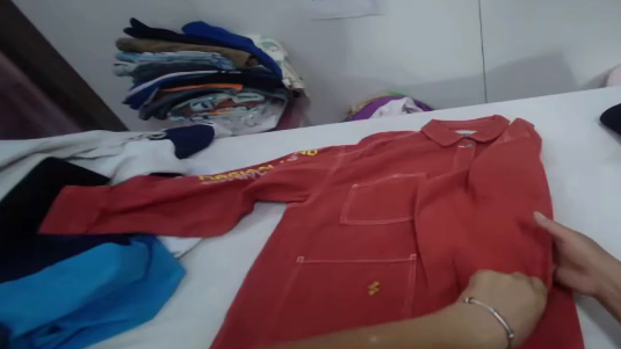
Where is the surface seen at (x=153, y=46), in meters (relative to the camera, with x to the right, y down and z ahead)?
(-0.444, -0.515, 1.264)

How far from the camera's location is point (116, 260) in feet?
2.034

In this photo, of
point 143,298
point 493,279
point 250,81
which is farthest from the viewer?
point 250,81

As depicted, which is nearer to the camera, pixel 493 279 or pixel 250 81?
pixel 493 279

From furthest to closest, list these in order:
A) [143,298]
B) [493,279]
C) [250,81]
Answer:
[250,81] > [143,298] > [493,279]

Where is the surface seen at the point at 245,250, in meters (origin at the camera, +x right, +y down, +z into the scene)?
(-0.092, 0.157, 0.656)

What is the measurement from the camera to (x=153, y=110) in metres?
1.371

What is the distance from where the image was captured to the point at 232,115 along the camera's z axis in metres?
1.300

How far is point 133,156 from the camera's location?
0.803 m

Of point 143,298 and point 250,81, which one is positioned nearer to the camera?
point 143,298

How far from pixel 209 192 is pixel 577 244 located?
0.602 m

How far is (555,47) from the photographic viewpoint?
1247 mm

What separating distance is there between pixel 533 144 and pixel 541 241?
0.266 m

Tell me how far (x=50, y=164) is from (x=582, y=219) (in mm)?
843

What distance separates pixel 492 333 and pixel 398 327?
79 millimetres

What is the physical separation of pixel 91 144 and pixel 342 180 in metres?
0.467

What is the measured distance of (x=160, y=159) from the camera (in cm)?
81.7

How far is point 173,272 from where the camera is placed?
25.40 inches

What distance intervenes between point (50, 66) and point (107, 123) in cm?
34.8

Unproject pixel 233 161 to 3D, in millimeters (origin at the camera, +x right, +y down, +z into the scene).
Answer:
(-156, -41, 900)

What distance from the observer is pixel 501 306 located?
0.986 feet

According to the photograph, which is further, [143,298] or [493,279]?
[143,298]

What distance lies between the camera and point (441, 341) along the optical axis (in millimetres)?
284
